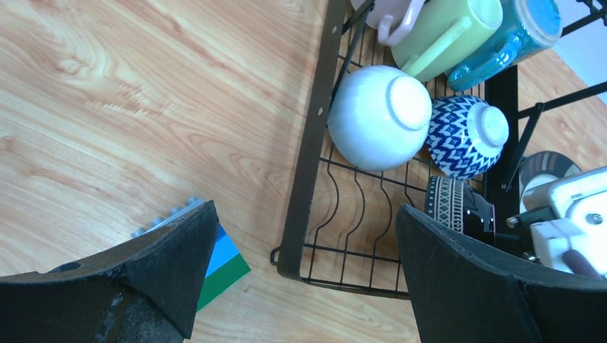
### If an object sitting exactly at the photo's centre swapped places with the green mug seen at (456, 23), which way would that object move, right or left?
Right

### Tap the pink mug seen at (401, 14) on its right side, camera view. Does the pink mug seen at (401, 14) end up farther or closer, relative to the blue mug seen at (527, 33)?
Farther

